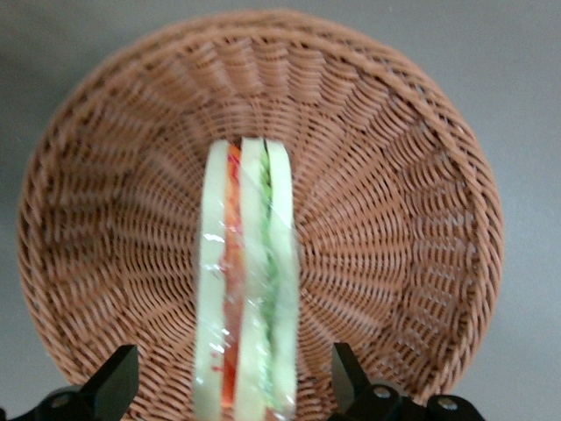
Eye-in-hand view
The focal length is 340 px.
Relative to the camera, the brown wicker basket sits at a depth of 9.6 inches.
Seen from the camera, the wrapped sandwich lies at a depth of 7.8 inches.
